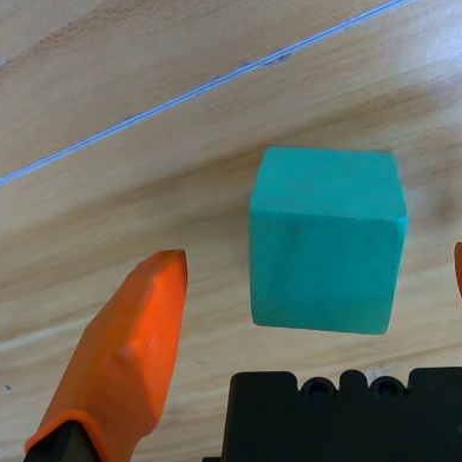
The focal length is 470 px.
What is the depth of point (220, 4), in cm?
12.6
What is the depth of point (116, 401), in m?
0.09
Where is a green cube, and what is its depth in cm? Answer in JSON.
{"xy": [328, 238], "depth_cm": 11.7}
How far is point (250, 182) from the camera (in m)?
0.16
